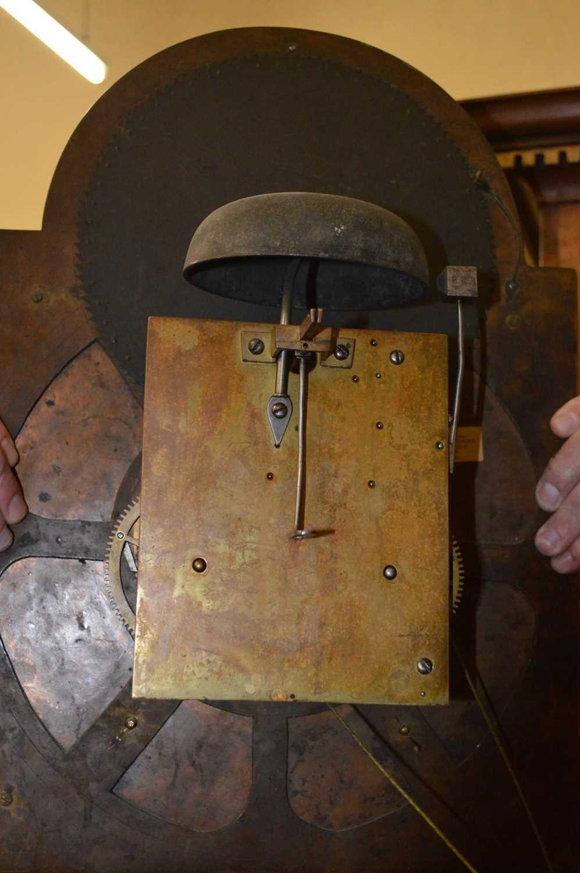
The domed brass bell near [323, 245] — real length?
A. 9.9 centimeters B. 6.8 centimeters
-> A. 9.9 centimeters
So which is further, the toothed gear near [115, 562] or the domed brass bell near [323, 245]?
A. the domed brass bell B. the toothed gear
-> B. the toothed gear
